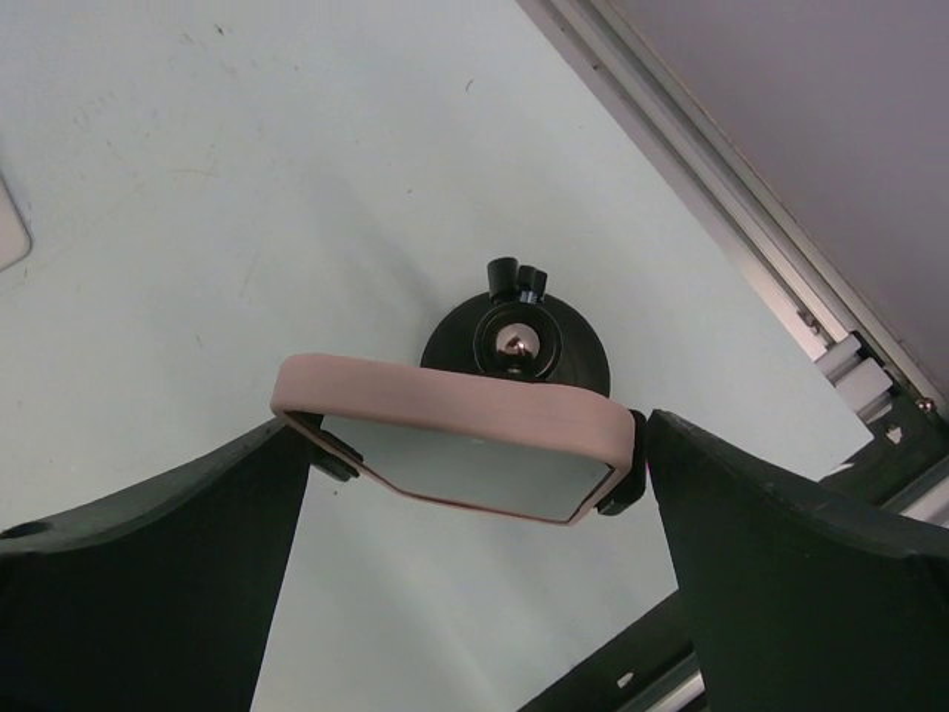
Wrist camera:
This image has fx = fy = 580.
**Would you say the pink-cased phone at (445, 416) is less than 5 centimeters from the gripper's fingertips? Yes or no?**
Yes

